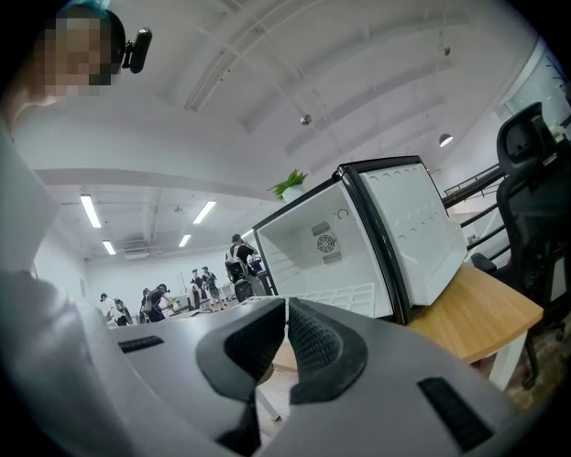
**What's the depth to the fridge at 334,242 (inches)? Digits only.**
23.0

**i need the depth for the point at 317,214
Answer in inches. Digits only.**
23.5

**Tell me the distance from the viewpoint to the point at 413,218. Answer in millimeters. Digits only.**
305

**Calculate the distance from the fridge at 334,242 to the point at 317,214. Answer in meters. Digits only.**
0.147

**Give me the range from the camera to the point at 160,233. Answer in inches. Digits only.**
138.8

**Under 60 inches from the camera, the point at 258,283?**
nope

